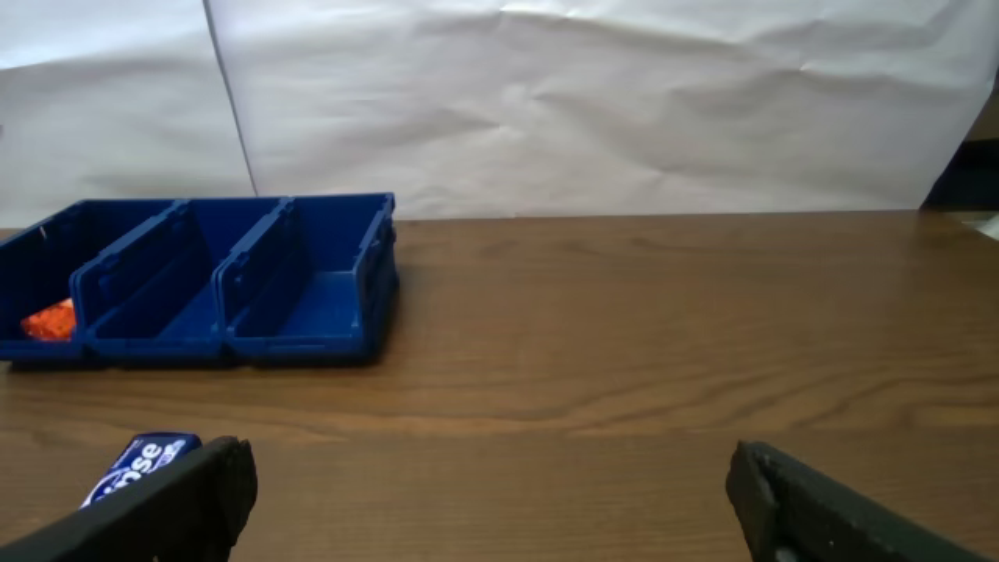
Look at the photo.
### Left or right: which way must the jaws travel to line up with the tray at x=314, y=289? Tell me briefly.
The tray at x=314, y=289? left.

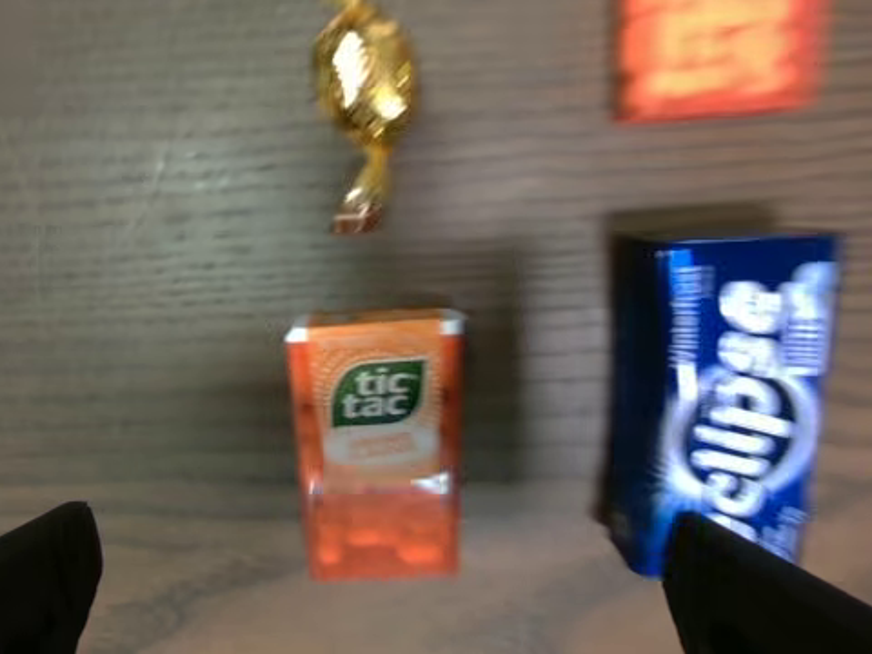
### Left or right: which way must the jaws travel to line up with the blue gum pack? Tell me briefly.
The blue gum pack? right.

